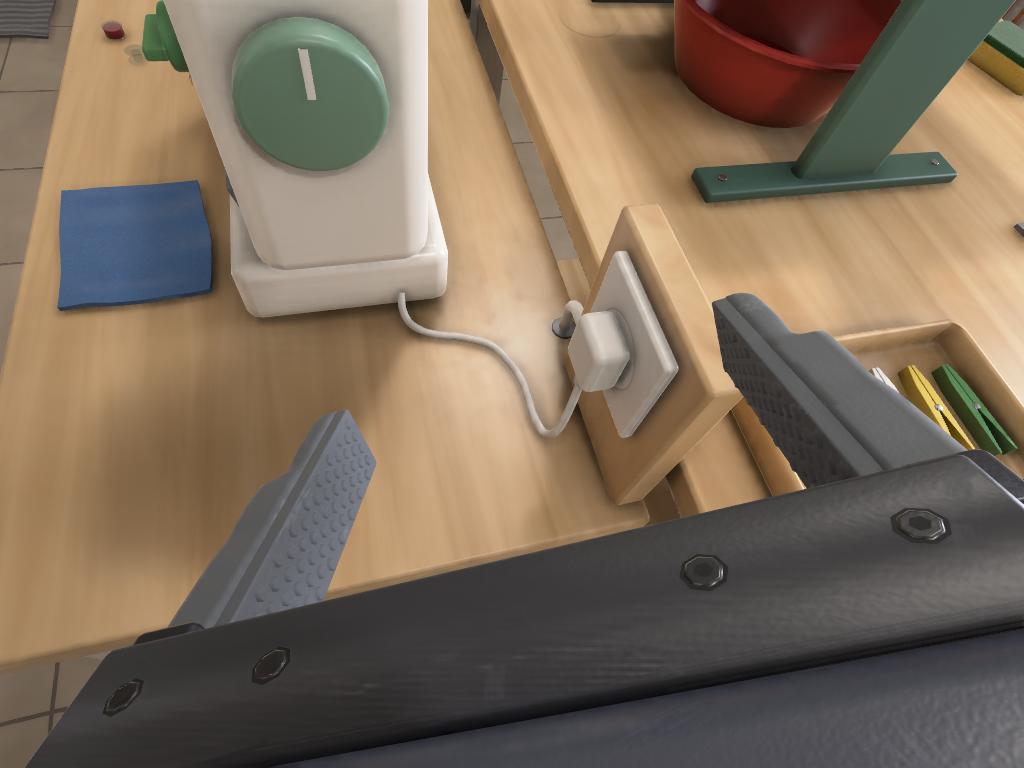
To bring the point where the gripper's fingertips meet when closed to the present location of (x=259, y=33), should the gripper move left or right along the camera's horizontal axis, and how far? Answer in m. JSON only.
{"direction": "left", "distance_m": 0.122}

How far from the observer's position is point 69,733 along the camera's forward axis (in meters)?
0.068

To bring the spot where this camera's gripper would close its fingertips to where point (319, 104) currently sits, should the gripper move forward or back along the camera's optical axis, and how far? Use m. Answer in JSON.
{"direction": "forward", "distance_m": 0.131}

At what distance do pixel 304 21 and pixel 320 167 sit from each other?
72mm

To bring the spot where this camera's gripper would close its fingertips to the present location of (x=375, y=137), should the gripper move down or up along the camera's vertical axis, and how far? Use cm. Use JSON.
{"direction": "up", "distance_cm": 13.6}

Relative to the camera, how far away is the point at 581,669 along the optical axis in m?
0.053

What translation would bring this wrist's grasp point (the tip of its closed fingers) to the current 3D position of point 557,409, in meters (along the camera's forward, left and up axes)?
(0.296, -0.031, -0.019)

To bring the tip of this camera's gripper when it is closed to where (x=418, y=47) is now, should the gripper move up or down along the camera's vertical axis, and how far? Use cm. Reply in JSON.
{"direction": "up", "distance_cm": 17.9}

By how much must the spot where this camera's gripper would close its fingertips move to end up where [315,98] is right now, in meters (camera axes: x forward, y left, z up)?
(0.127, 0.103, 0.143)

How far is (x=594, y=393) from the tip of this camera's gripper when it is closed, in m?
0.266

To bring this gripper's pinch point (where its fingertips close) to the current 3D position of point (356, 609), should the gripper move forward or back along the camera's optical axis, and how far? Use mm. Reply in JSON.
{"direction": "back", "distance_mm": 86}

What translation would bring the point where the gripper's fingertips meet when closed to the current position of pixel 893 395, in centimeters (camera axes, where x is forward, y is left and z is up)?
(-6.5, -5.6, -0.1)

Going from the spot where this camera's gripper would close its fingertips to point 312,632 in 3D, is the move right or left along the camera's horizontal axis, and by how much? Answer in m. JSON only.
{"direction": "left", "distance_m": 0.029}

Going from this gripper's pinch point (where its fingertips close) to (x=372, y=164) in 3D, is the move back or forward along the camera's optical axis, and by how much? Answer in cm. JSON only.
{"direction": "forward", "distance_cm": 19.4}

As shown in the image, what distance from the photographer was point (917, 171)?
1.819 feet

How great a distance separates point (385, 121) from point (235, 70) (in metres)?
0.073

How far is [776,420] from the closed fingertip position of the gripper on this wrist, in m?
0.064

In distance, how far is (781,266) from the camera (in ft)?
1.576

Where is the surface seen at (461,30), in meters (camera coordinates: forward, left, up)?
(0.705, 0.063, 0.438)

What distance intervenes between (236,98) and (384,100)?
7.1cm
